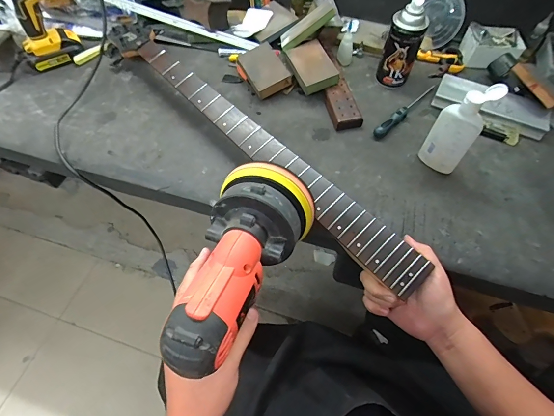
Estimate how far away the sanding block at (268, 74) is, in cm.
63.6
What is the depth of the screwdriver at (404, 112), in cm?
61.8
